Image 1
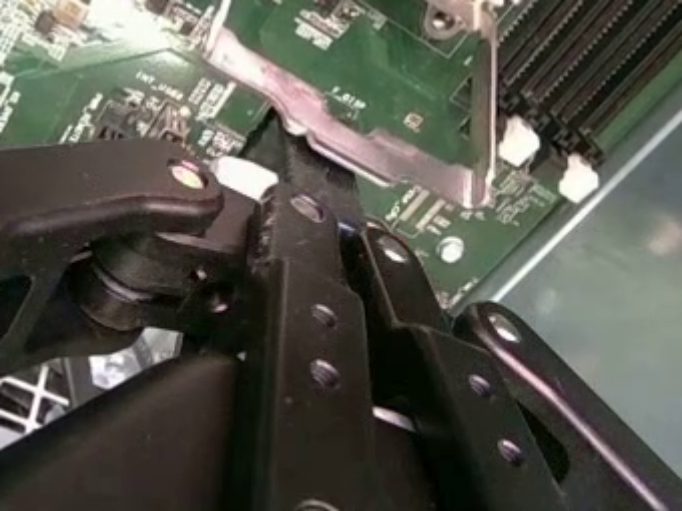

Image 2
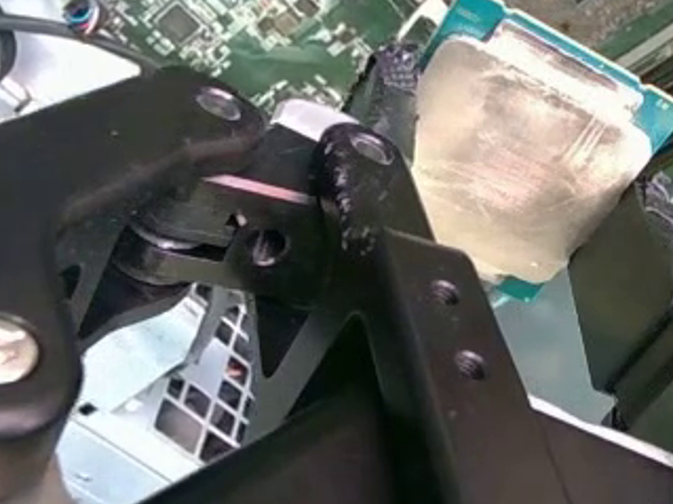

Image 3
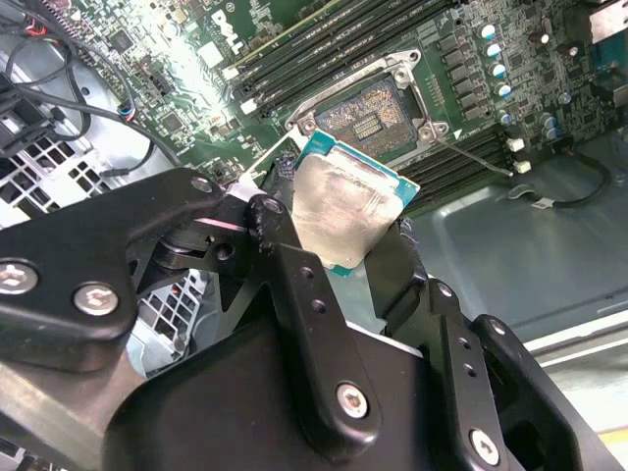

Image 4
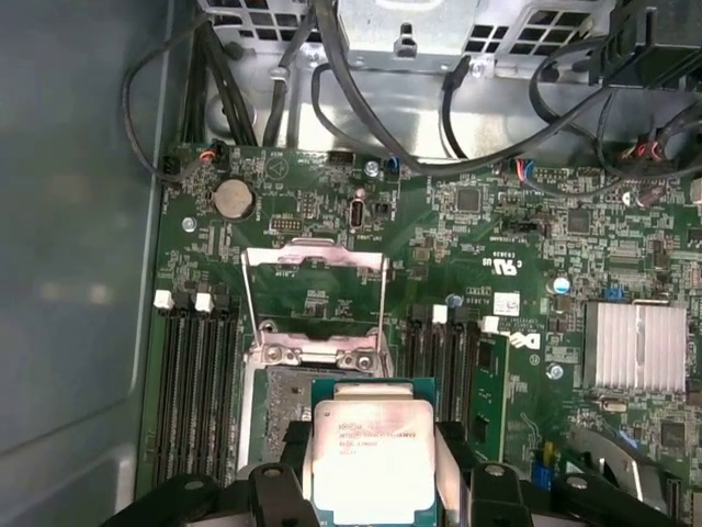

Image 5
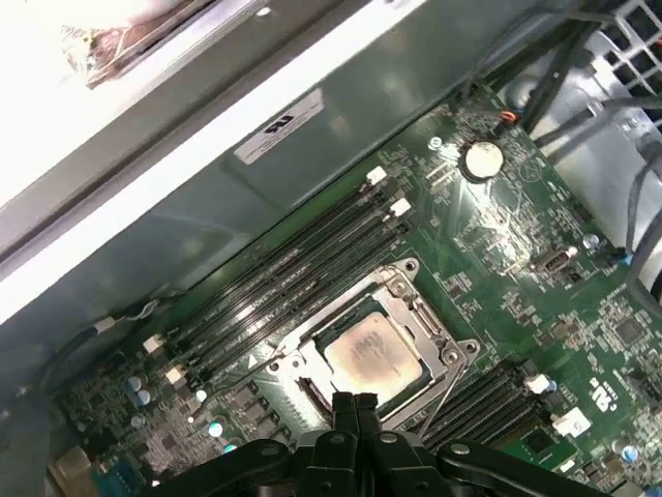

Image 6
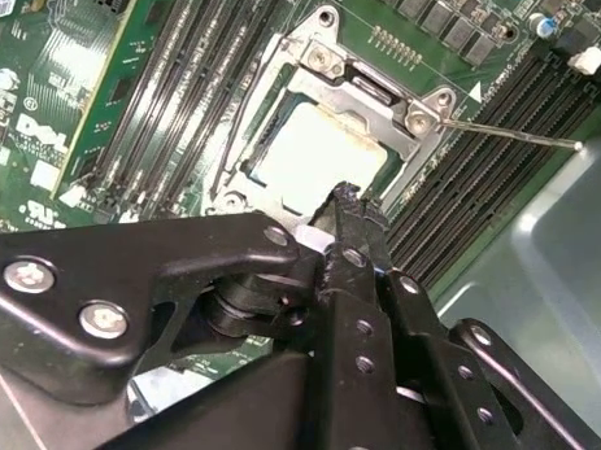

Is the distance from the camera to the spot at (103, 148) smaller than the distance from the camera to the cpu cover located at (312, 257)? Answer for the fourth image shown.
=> Yes
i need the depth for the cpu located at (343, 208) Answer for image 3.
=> Its depth is about 0.143 meters.
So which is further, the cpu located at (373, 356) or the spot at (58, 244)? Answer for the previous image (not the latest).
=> Farther: the cpu located at (373, 356)
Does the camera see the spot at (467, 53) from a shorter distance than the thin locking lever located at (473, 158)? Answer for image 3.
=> Yes
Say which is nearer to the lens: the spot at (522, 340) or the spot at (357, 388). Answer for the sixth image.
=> It looks like the spot at (357, 388) is nearer.
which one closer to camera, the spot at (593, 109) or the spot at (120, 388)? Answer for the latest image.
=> The spot at (120, 388), it seems.
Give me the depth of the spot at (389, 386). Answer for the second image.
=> I'd estimate 0.080 meters.
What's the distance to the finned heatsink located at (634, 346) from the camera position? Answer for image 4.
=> It's roughly 0.211 meters from the lens.
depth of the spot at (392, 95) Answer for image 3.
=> That's 0.266 meters.
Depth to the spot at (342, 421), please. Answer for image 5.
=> 0.132 meters or so.
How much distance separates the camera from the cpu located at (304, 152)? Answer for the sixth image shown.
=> The cpu located at (304, 152) sits about 0.209 meters away.
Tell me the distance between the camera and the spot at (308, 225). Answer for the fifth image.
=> Its depth is about 0.227 meters.
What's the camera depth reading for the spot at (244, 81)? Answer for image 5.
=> The camera is 0.082 meters from the spot at (244, 81).
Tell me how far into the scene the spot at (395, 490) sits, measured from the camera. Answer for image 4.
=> 0.154 meters, roughly.
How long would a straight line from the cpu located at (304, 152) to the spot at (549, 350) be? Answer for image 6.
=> My estimate is 0.119 meters.
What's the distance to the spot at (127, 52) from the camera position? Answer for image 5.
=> 0.254 meters, roughly.
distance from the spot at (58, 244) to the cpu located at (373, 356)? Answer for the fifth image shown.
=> It's about 0.167 meters.
